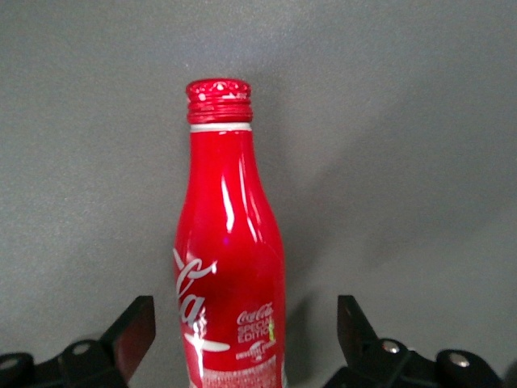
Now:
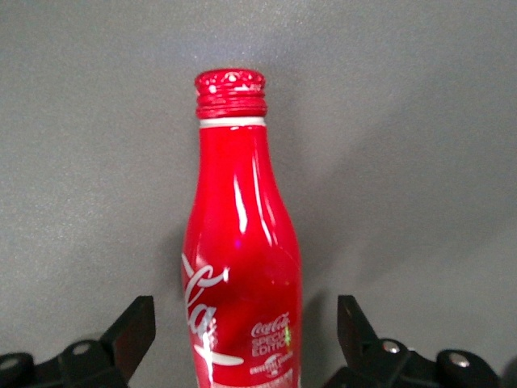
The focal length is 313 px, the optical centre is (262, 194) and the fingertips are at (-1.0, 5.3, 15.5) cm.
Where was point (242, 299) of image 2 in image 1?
[229, 290]
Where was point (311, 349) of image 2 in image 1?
[299, 346]
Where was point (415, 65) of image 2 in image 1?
[392, 74]
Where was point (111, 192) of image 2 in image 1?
[106, 192]
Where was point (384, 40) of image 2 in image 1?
[363, 52]
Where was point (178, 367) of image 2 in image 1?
[169, 358]
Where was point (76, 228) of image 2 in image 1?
[72, 225]
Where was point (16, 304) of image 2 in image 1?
[14, 298]
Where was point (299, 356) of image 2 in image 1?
[282, 345]
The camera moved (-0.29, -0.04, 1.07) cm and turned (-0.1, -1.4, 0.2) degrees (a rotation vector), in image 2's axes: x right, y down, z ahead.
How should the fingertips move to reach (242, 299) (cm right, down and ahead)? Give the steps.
Match in image 1: (229, 290)
Lens distortion: small
Corrected for the turn = (229, 290) rotated by (0.1, 1.4, -0.2) degrees = (237, 289)
Shift in y = 289 - 299 = -10 px
Pixels from centre = 289 - 194 = 95 px
Depth = (focal length * move down - pixels from centre * move ahead) / shift = (313 * (-0.04) - 95 * 1.07) / (-10) = (-12.52 - 101.65) / (-10) = -114.17 / (-10) = 11.4 cm
Right of the camera = (x - centre x) * depth / focal length = (242 - 262) * 11.4 / 313 = -0.7 cm
Down from the camera = (y - centre y) * depth / focal length = (299 - 194) * 11.4 / 313 = 3.8 cm
From the fingertips = (right, down, depth) - fingertips = (-0.7, 3.8, 11.4) - (-1.0, 5.3, 15.5) = (0.3, -1.5, -4.1) cm
Between the fingers? no
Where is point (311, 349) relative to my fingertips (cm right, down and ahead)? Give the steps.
Match in image 1: (299, 346)
Lens distortion: small
Corrected for the turn = (299, 346) rotated by (0.1, 1.4, -0.2) degrees = (307, 346)
Shift in x = 307 - 311 = -4 px, too small to triangulate
Depth by eye ≈ 17.8 cm
Right of the camera = (x - centre x) * depth / focal length = (311 - 262) * 17.8 / 313 = 2.8 cm
Down from the camera = (y - centre y) * depth / focal length = (349 - 194) * 17.8 / 313 = 8.8 cm
From the fingertips = (right, down, depth) - fingertips = (2.8, 8.8, 17.8) - (-1.0, 5.3, 15.5) = (3.8, 3.5, 2.3) cm
Between the fingers? no
